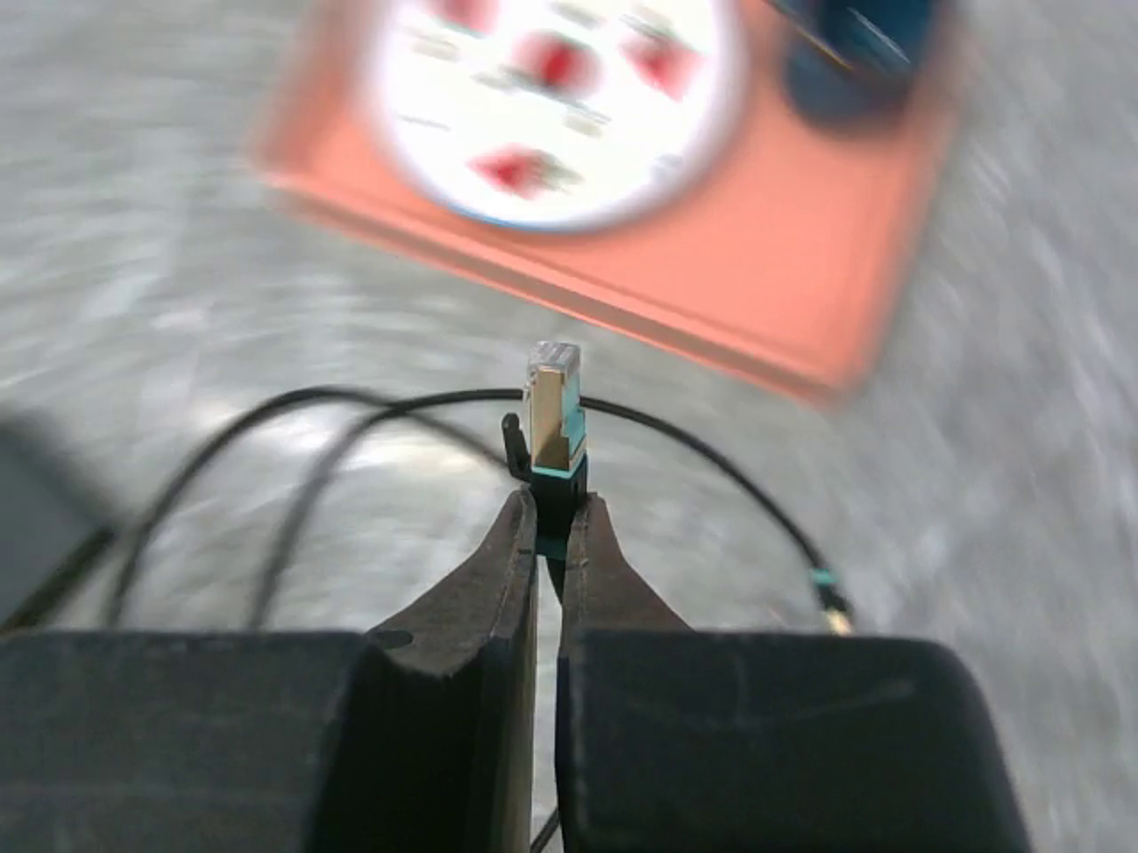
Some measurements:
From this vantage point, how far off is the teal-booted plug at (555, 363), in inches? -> 5.1 in
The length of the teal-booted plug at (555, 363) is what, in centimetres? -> 2.6 cm
